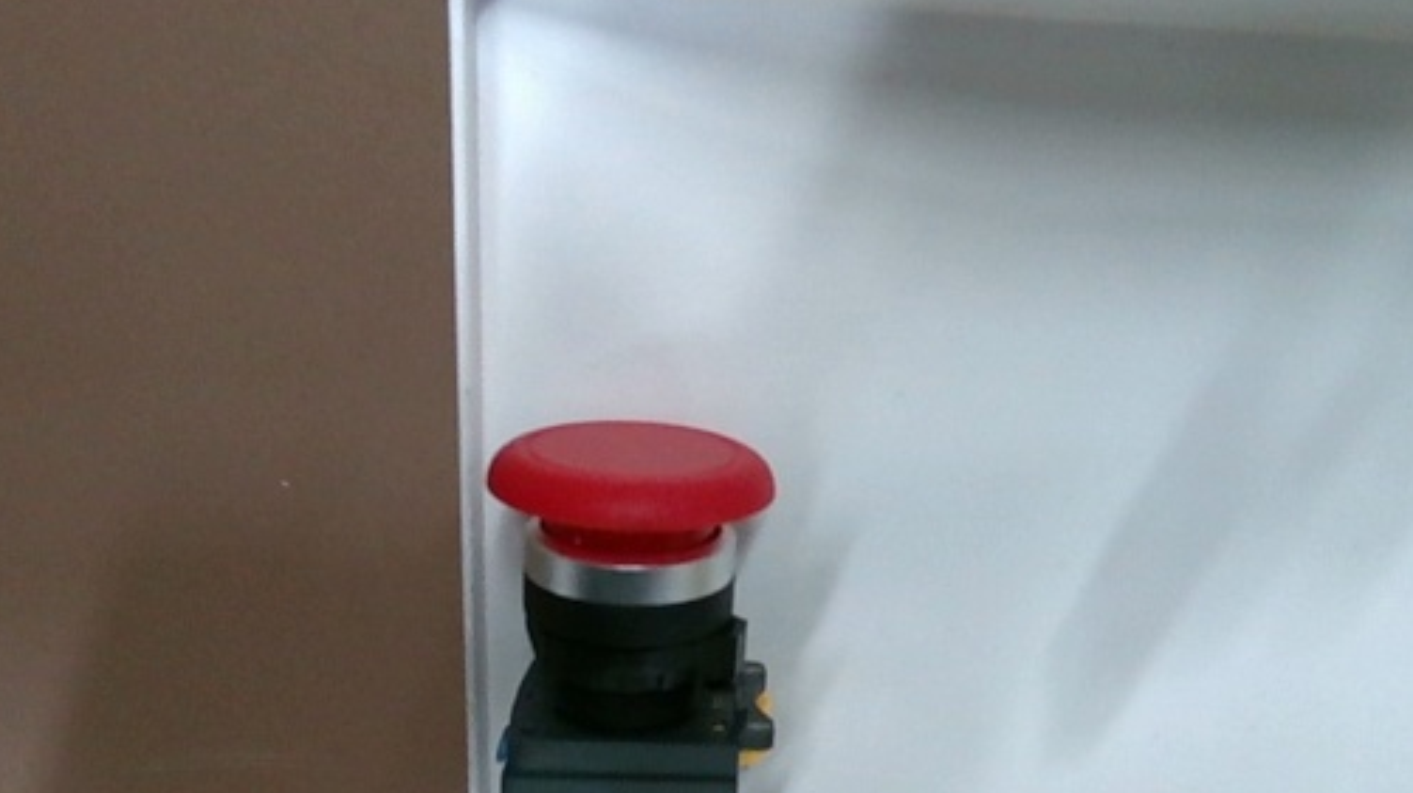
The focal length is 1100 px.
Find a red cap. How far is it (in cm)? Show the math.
Pixel: (619, 492)
Edges: (492, 492), (774, 492)
Apparent size = 774 - 492 = 282 px
True size ≈ 4.5 cm
Depth = focal length × true size / apparent size = 1100 × 4.5 / 282 = 17.6 cm
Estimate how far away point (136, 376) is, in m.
0.301
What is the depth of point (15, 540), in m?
0.312
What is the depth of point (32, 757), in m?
0.331
